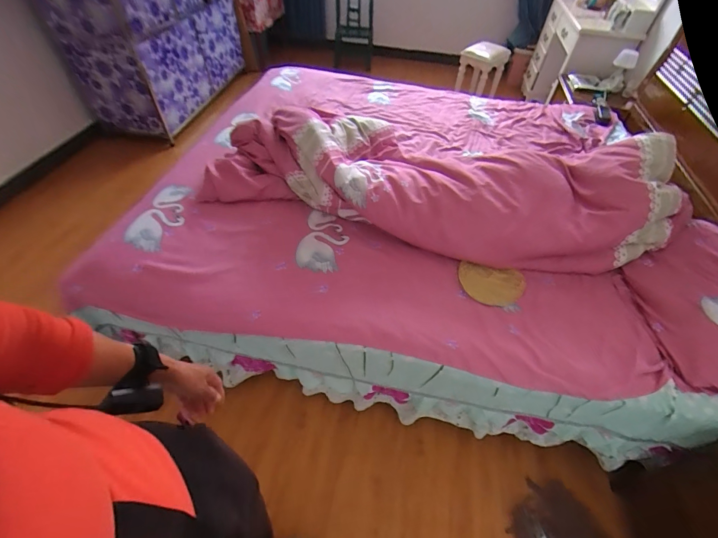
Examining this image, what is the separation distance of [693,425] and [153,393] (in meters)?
1.29

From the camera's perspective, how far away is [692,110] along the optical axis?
170.6 centimetres

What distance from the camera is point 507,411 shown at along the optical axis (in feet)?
3.44

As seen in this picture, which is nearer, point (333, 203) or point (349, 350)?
point (349, 350)

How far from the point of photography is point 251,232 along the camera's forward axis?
118.7 cm

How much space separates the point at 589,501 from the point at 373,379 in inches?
34.00

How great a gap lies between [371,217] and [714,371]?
103.6cm

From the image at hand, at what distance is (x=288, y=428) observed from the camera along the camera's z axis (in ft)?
3.97

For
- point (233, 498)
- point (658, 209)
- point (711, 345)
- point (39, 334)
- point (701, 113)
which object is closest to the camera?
point (39, 334)

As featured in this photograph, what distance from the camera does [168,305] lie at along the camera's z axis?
3.585 ft

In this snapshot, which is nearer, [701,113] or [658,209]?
[658,209]

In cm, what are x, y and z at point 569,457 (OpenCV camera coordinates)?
(75.3, 67.4, 121.5)

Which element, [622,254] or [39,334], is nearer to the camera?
[39,334]

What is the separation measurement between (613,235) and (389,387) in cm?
84.1

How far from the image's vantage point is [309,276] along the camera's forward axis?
108.2 centimetres

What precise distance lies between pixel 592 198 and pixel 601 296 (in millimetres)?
329

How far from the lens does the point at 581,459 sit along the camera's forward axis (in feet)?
3.96

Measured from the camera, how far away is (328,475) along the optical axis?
113.1 centimetres

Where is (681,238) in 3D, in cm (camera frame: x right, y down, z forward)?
(113.8, -10.8, 119.9)

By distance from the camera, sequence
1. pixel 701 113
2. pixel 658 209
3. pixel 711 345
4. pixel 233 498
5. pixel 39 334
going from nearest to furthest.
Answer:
pixel 39 334
pixel 233 498
pixel 711 345
pixel 658 209
pixel 701 113

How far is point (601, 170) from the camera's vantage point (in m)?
1.12

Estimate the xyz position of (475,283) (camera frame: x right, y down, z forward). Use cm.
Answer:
(37.0, 4.7, 107.9)

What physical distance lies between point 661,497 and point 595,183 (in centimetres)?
97.2
